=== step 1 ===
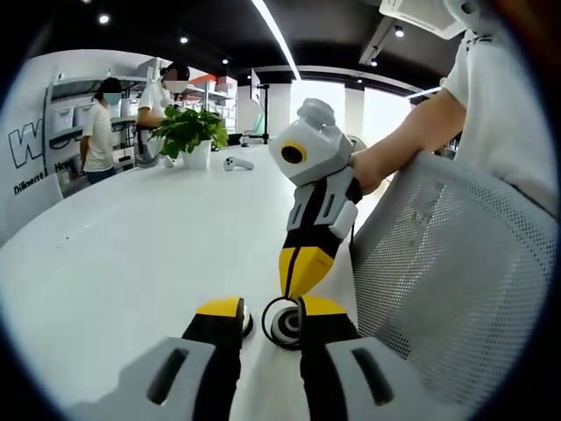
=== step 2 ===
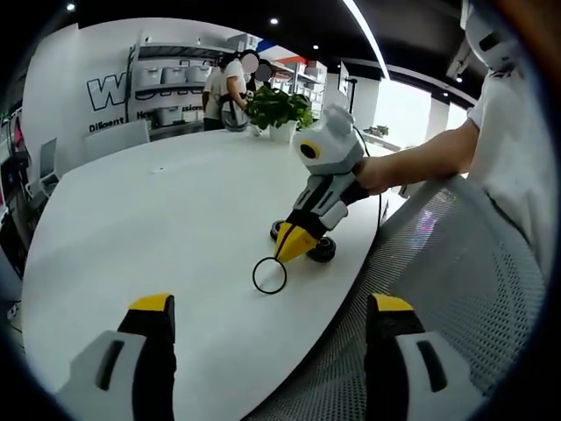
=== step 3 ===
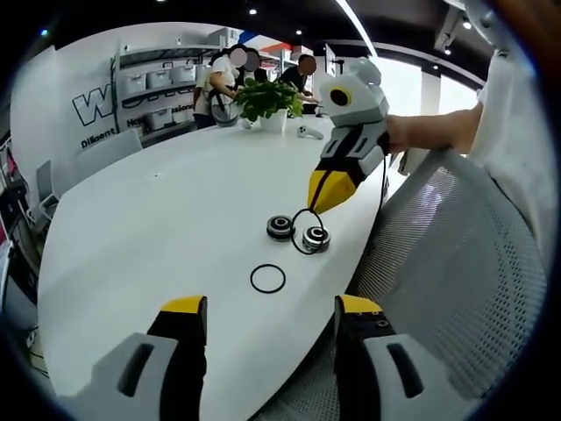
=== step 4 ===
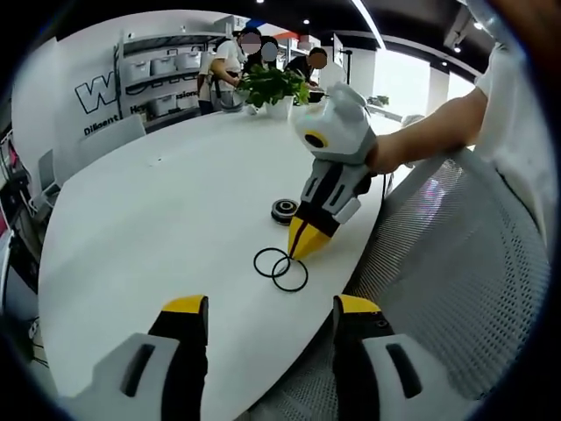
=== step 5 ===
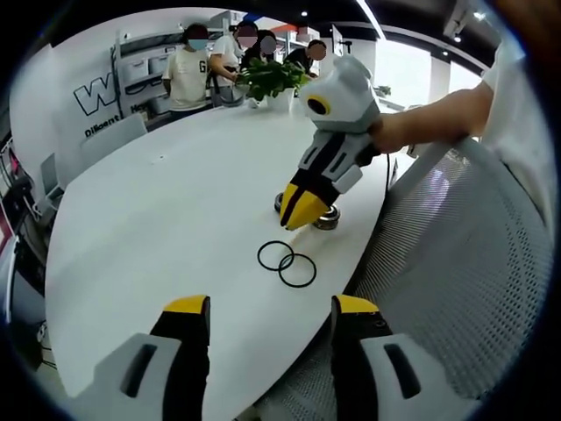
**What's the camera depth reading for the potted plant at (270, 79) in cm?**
71.2

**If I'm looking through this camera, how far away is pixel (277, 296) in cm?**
18.3

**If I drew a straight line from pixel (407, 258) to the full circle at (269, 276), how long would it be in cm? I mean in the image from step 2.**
21.4

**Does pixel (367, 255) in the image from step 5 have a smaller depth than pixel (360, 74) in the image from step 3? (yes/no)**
no

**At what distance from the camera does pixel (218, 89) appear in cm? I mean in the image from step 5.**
126.2

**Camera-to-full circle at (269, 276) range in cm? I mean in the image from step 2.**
22.5

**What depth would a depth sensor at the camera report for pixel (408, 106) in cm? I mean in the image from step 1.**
404.9

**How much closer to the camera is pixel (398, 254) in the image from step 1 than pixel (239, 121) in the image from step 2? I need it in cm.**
97.5

